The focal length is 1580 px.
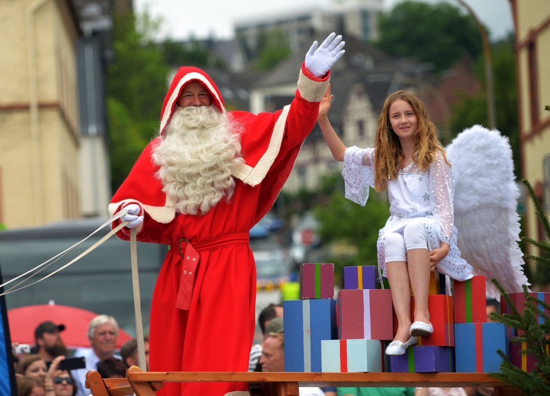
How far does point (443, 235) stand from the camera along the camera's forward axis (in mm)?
8265

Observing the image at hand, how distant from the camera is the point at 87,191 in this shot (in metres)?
45.9

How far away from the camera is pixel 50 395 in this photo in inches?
454

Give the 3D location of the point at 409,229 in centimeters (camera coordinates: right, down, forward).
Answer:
(70, 16, 818)

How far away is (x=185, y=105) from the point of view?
30.3ft

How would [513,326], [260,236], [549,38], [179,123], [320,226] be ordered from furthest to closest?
[260,236]
[320,226]
[549,38]
[179,123]
[513,326]

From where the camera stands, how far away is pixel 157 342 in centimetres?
879

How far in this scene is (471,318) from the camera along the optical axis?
320 inches

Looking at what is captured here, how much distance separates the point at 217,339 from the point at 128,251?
37.6ft

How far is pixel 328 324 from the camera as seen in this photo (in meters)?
8.12

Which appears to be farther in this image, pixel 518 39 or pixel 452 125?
pixel 452 125

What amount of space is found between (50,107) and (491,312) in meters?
23.5

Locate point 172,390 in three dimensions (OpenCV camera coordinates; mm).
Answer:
(-563, 1060, 8698)

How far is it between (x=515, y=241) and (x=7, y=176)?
71.4 ft

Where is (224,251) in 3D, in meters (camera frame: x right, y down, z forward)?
(-0.28, 0.29, 8.70)

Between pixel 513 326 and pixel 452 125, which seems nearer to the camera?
pixel 513 326

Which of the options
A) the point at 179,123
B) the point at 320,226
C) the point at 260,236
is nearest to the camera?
the point at 179,123

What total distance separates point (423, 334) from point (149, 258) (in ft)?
38.8

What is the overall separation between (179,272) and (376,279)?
113cm

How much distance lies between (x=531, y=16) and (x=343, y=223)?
106ft

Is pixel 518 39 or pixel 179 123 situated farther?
pixel 518 39

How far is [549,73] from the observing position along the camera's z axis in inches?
1017

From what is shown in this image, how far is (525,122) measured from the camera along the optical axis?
31.9 metres
